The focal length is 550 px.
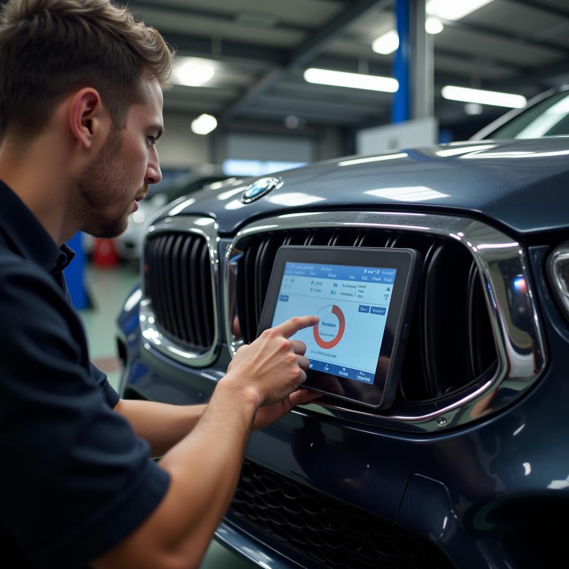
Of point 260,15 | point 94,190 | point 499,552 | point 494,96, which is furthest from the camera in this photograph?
point 494,96

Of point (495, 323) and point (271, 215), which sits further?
point (271, 215)

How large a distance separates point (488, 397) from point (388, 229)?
311 mm

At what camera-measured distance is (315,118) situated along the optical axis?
15.8m

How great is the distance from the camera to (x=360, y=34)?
8484 mm

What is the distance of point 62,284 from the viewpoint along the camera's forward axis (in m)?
1.09

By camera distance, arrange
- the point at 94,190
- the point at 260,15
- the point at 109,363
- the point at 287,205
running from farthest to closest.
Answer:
the point at 260,15
the point at 109,363
the point at 287,205
the point at 94,190

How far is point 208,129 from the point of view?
50.0ft

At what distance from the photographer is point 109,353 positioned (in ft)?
12.5

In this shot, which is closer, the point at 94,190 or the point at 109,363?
the point at 94,190

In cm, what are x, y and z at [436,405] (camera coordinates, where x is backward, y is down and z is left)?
(-84, 18, -23)

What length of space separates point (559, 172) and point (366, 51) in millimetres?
9560

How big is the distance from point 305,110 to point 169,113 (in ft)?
12.2

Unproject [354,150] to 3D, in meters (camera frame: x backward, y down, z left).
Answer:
(-16.86, -4.12, -2.17)

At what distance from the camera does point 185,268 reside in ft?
4.83

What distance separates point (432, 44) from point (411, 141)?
4.62 meters

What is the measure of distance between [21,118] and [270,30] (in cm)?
844

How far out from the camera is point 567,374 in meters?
0.73

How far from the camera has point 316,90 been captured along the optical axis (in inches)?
490

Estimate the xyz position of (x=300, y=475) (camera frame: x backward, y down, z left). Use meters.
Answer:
(-1.00, 0.35, -0.03)

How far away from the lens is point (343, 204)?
1.03 m

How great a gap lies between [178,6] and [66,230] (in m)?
7.50

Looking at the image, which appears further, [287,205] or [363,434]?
[287,205]
